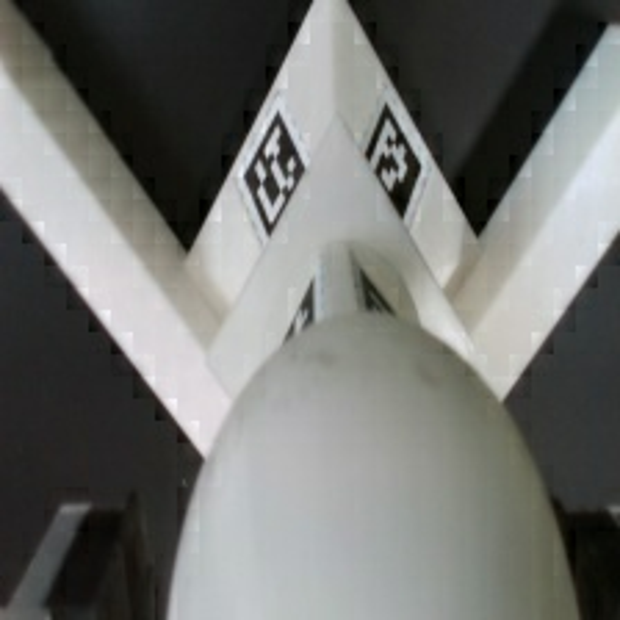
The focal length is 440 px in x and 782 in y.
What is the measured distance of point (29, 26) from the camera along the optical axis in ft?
0.55

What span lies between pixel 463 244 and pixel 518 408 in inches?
2.35

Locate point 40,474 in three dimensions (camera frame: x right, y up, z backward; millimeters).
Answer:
(-130, -45, -208)

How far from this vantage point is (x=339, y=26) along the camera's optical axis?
6.29 inches

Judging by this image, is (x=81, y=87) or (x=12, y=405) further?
(x=12, y=405)

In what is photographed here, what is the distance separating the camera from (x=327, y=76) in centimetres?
15.9

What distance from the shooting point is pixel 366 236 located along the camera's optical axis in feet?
0.40

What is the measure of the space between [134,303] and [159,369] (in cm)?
1.6

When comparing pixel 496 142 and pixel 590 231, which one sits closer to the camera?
pixel 590 231

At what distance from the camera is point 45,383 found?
0.20 m

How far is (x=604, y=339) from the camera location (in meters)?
0.20

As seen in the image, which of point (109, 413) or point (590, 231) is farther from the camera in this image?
point (109, 413)

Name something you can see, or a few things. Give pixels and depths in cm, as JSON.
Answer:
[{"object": "bulb", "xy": [347, 471], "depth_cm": 5.2}]

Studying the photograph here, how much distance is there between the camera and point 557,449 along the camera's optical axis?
209 mm

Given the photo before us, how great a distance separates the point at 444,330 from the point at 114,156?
0.13 meters

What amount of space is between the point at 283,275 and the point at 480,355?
0.276 ft

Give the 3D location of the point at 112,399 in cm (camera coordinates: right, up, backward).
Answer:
(-9.3, -2.4, -20.1)

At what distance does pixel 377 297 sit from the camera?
4.20 inches
